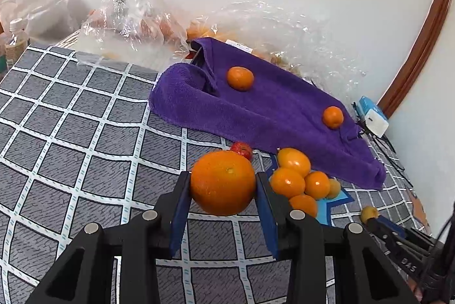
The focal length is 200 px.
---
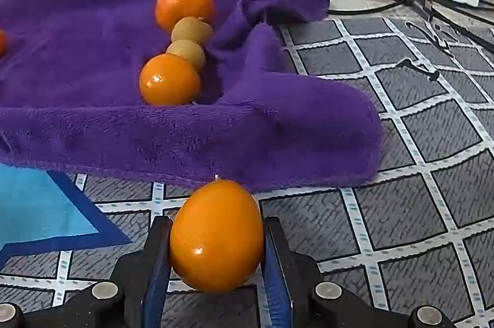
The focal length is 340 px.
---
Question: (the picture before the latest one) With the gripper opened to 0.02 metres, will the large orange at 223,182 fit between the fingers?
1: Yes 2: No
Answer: 2

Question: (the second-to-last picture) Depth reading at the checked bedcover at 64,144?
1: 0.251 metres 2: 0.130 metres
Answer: 2

